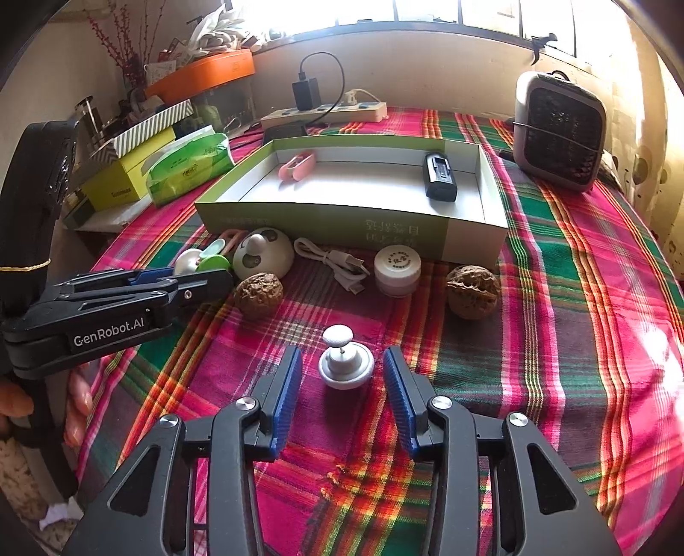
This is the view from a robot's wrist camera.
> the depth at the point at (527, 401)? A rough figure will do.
around 10 centimetres
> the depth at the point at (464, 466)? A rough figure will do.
around 5 centimetres
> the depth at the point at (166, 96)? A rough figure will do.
around 40 centimetres
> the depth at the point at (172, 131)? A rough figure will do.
around 39 centimetres
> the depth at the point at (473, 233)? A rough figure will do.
around 14 centimetres
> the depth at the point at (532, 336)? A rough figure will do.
around 12 centimetres
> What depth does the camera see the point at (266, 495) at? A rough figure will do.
around 9 centimetres
